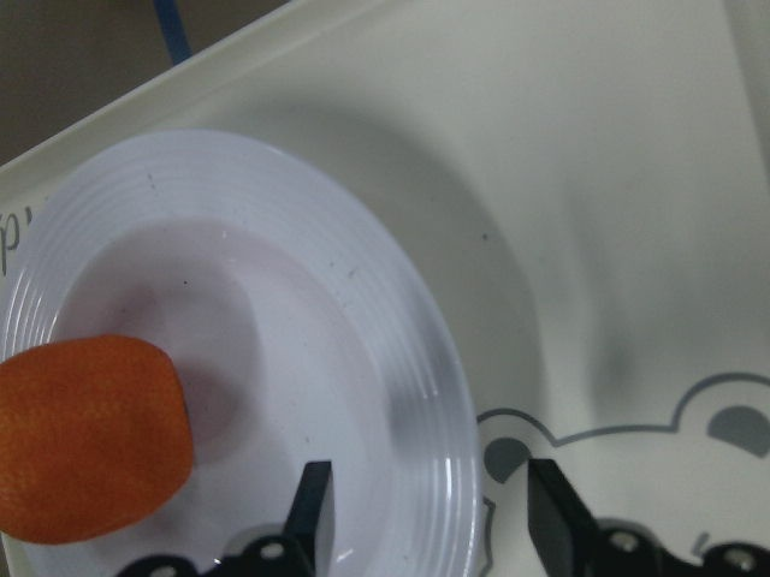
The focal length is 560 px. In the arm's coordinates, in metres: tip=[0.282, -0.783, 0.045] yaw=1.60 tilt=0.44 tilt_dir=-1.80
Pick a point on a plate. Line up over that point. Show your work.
Plate: at (201, 243)
Where the gripper would land: (448, 471)
Error right in the picture: about -0.092 m
Error up in the picture: about 0.076 m
Picture right, in the arm's axes = (cos(yaw), sin(yaw)) = (cos(1.60), sin(1.60)) = (-0.029, 1.000)
Picture up, in the arm's axes = (-sin(yaw), cos(yaw)) = (-1.000, -0.029)
Move = error right * picture right + error up * picture up = -0.092 * (-0.029, 1.000) + 0.076 * (-1.000, -0.029) = (-0.073, -0.094) m
Target = tip + move = (0.282, -0.783) + (-0.073, -0.094) = (0.209, -0.877) m
Distance to move = sqrt((-0.073)^2 + (-0.094)^2) = 0.119 m
Lined up before the move (within 0.02 m)? 0.119 >= 0.02, so no
